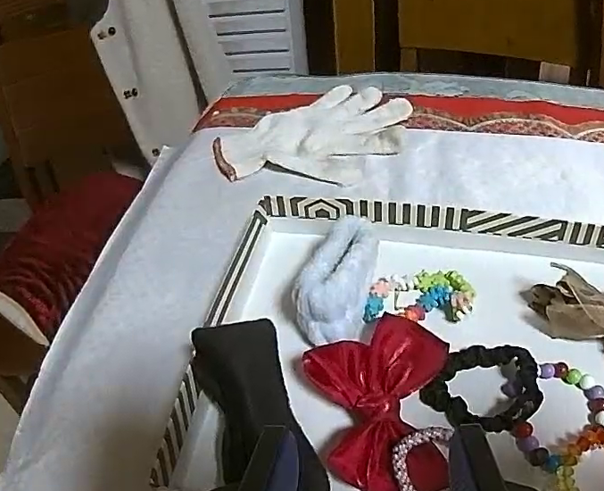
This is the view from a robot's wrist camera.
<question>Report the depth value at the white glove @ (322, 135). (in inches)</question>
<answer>19.8 inches.</answer>
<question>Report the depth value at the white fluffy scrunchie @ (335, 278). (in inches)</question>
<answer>12.4 inches.</answer>
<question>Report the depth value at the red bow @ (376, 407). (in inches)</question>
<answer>11.1 inches.</answer>
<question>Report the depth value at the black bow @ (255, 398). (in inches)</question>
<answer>10.8 inches.</answer>
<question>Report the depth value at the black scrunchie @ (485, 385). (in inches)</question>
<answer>11.9 inches.</answer>
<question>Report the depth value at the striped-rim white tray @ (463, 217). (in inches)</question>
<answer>14.5 inches.</answer>
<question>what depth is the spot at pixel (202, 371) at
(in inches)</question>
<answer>11.6 inches.</answer>
